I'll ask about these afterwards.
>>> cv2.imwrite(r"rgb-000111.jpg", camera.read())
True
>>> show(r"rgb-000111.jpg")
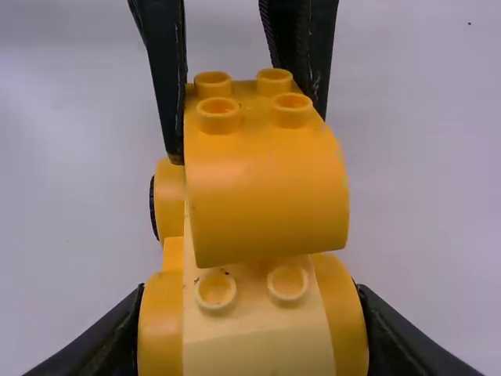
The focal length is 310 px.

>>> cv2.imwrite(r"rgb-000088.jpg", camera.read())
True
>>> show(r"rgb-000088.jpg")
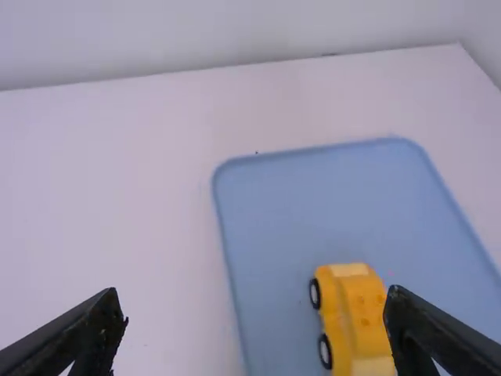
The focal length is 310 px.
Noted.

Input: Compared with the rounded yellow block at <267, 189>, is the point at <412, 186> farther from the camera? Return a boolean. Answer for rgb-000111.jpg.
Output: True
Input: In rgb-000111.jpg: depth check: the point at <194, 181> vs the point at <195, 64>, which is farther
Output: That's the point at <195, 64>.
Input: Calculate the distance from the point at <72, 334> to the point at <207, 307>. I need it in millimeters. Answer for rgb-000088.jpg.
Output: My estimate is 229 mm.
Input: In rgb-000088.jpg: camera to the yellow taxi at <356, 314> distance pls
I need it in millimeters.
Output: The depth is 232 mm.
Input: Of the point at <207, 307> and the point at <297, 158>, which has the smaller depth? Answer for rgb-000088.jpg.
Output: The closer one is the point at <207, 307>.
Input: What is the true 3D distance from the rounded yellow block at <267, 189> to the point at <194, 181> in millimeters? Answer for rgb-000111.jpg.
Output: It comes to 15 mm.
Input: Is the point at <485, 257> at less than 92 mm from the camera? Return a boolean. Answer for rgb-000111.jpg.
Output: False
